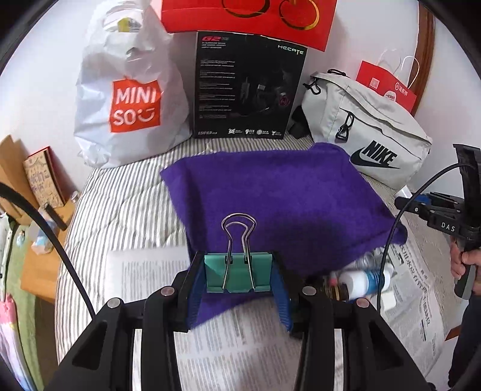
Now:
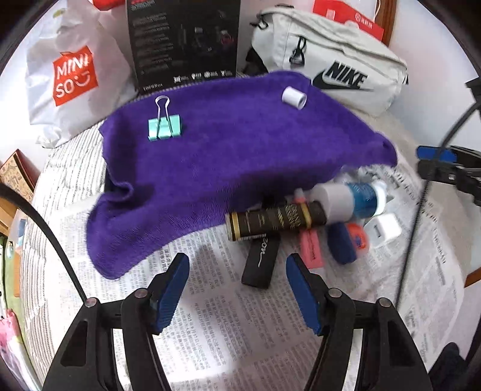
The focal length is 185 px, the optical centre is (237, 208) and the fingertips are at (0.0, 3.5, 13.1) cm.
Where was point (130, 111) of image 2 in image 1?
[193, 165]
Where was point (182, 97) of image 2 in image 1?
[244, 161]
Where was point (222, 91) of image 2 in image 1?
[278, 160]
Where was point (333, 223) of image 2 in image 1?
[352, 299]
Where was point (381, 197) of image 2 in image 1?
[387, 280]
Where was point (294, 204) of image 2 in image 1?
[330, 286]
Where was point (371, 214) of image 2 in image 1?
[377, 291]
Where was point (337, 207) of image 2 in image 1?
[357, 288]
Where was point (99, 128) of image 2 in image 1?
[160, 173]
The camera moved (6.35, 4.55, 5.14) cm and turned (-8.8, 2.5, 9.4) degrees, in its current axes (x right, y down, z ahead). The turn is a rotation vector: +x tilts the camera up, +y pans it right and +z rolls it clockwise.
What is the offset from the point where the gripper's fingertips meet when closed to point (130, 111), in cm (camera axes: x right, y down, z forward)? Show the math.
In image 1: (193, 165)
Lens distortion: too large to triangulate
Depth ≈ 20.6 cm
Right of the camera ≈ -15.6 cm
Down from the camera ≈ -14.1 cm
From the fingertips = (right, down, depth) − fingertips = (-15.6, -14.1, 20.6) − (0.0, 3.5, 13.1) = (-15.6, -17.6, 7.5) cm
Between the fingers? no
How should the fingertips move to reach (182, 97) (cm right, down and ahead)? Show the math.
In image 1: (244, 161)
Lens distortion: too large to triangulate
Depth ≈ 23.2 cm
Right of the camera ≈ -8.3 cm
Down from the camera ≈ -16.7 cm
From the fingertips = (right, down, depth) − fingertips = (-8.3, -16.7, 23.2) − (0.0, 3.5, 13.1) = (-8.3, -20.2, 10.1) cm
Between the fingers? no
